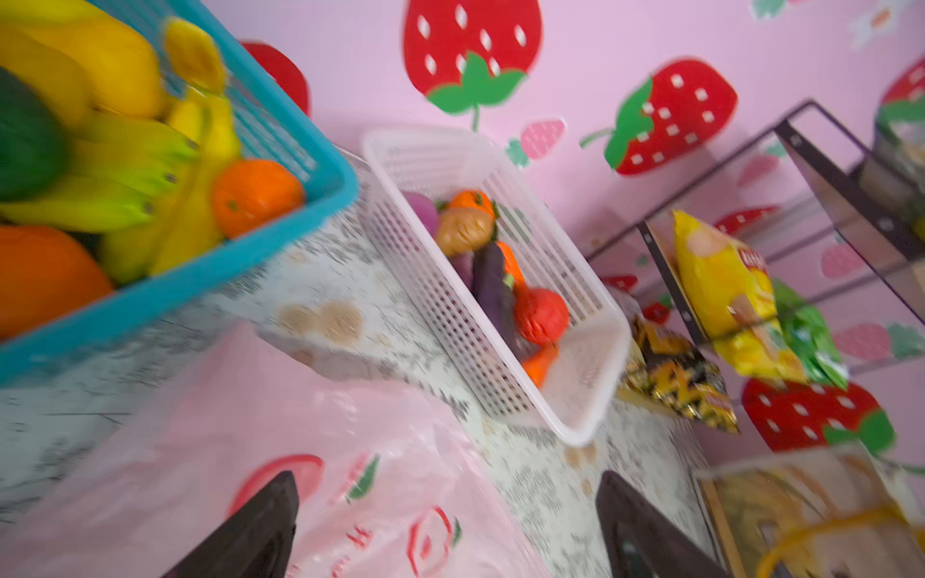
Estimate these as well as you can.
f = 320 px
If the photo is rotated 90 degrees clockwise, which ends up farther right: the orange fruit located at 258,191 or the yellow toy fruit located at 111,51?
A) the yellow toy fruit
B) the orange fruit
A
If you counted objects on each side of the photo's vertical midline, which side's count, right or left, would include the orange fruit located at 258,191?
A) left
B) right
A
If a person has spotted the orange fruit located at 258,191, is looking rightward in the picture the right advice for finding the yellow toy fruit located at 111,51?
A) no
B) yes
A
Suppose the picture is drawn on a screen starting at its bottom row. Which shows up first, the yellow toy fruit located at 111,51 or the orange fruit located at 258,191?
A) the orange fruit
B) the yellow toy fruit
A
